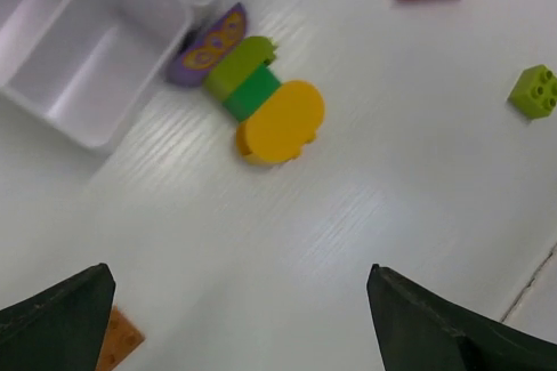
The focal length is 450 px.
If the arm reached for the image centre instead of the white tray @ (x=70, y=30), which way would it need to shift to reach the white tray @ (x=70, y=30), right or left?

left

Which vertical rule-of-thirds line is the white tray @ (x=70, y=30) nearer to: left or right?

left

